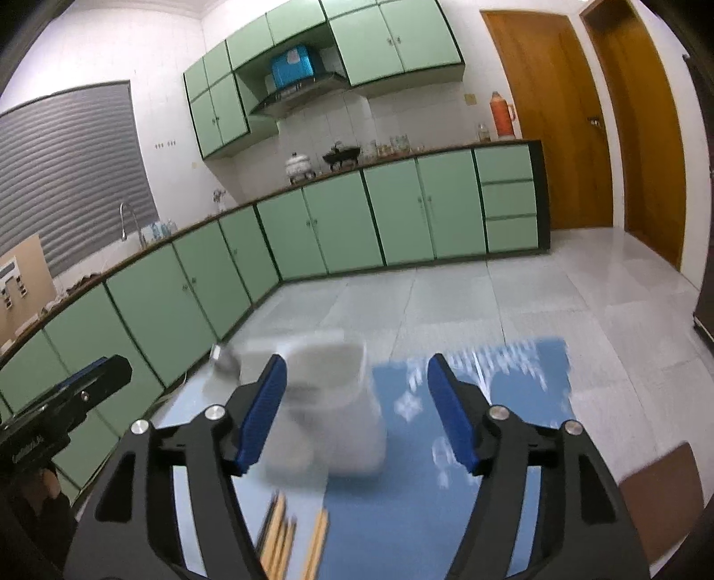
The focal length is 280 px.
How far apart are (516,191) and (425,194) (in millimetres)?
597

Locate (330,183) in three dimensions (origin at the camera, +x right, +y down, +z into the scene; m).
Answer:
(-0.186, -0.746, 1.782)

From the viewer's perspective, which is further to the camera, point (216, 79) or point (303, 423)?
point (216, 79)

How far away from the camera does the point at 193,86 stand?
168.5 cm

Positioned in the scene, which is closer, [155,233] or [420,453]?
[420,453]

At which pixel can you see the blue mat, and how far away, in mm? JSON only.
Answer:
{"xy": [527, 370], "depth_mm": 269}

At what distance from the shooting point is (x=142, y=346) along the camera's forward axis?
1098 mm

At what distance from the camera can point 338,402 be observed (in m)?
0.171

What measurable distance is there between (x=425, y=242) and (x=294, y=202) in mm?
999

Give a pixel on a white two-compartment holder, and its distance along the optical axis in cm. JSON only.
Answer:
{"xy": [338, 437], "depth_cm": 19.2}

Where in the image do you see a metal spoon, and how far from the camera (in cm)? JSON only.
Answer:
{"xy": [222, 357], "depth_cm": 24.4}

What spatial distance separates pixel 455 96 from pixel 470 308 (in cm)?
166.9

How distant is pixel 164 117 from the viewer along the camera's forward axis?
1.586 meters

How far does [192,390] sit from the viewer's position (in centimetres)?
39.7

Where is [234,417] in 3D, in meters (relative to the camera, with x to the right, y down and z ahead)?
(-0.039, 0.040, 0.074)

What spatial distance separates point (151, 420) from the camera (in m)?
1.049

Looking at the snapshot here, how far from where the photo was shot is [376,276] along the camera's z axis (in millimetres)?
1959

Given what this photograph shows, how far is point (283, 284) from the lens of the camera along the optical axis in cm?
235.6

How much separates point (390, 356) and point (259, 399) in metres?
1.110

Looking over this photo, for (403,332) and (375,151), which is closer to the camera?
(403,332)

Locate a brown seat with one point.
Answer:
[660, 481]
